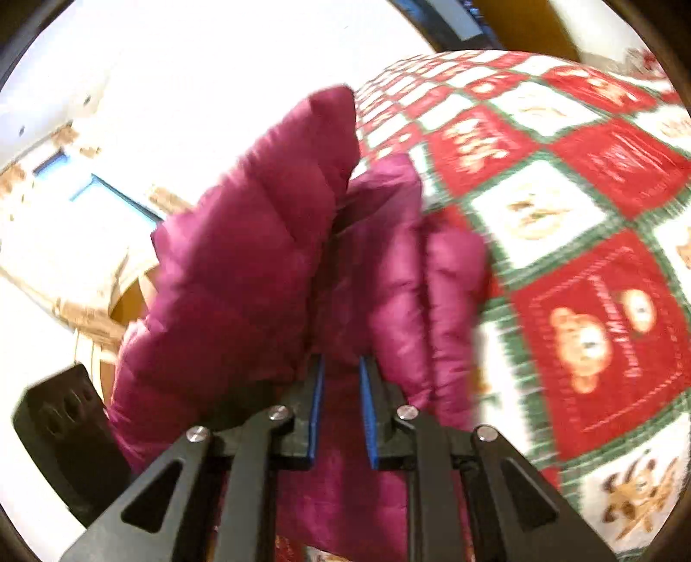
am i right that the spot at pixel x=352, y=324 is further from camera than the spot at pixel x=234, y=171
A. Yes
B. No
A.
Report the depth value at the spot at pixel x=423, y=301.
A. 22.0cm
B. 11.4cm
B.
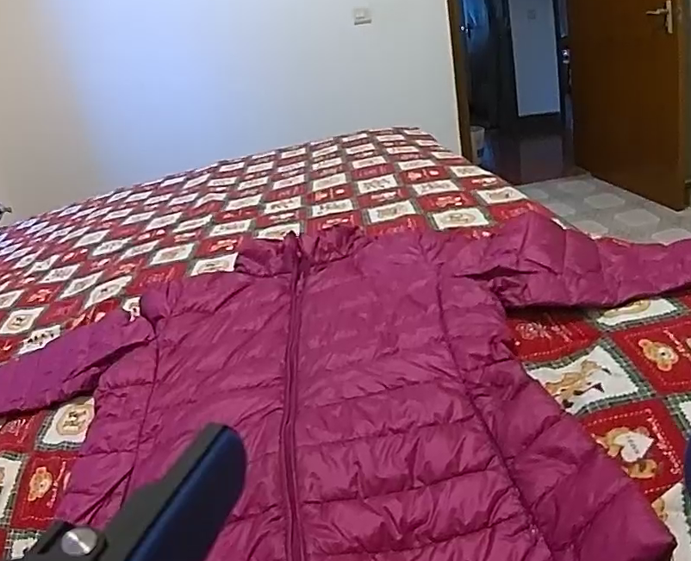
am i right that the spot at pixel x=119, y=46 is further from camera than the spot at pixel x=174, y=326
A. No
B. Yes
B.
Report the depth value at the spot at pixel x=609, y=179.
A. 262.3cm
B. 517.6cm
C. 67.3cm
D. 132.9cm
A.
